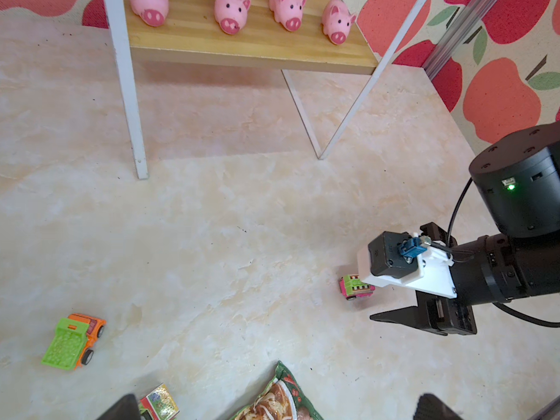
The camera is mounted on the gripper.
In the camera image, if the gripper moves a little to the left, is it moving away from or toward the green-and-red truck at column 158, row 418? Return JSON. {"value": "toward"}
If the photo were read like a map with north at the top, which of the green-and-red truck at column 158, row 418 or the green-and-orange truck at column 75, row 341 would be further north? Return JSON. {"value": "the green-and-orange truck"}
